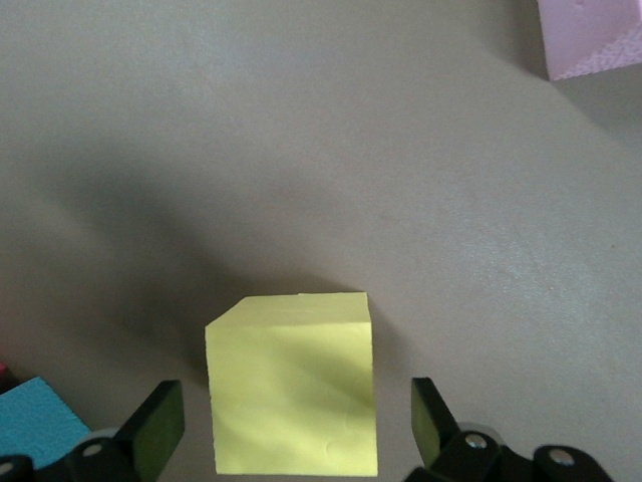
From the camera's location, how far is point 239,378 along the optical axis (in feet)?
0.488

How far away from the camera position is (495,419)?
20.1 centimetres

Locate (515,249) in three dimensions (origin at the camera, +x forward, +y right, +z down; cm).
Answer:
(19.6, 9.7, 0.3)

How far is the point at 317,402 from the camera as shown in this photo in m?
0.147

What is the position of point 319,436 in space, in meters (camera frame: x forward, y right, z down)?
(0.147, -0.001, 0.074)

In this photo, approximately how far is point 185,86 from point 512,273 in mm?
195

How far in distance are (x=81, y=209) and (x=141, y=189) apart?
0.119ft

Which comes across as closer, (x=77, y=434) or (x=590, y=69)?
(x=590, y=69)

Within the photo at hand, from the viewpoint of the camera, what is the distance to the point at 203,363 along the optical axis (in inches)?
8.25

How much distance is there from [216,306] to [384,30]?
16.7 cm

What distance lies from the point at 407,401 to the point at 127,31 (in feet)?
0.802

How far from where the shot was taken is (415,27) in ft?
0.632

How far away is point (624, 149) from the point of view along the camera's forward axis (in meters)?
0.189

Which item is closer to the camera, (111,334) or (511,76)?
(511,76)

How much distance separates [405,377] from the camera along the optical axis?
0.667 ft

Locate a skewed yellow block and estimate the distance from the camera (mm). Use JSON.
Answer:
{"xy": [293, 385], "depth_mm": 147}

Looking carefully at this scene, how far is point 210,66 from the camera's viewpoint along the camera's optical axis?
0.659 feet
